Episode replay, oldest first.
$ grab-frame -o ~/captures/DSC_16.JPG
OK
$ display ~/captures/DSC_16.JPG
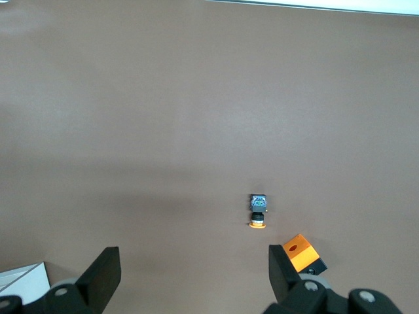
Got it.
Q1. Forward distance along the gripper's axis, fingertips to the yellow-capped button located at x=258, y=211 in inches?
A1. 16.3 inches along the approach axis.

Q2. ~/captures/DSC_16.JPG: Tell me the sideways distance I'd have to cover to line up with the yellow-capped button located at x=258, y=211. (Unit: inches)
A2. Maybe 4.9 inches right.

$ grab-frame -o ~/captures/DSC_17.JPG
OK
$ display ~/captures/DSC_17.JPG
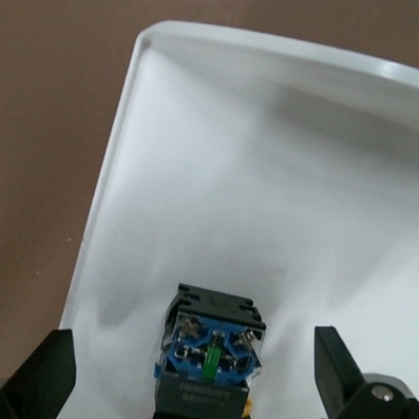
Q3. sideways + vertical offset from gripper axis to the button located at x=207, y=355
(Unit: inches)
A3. Move the gripper 0.2 inches right and 0.0 inches down.

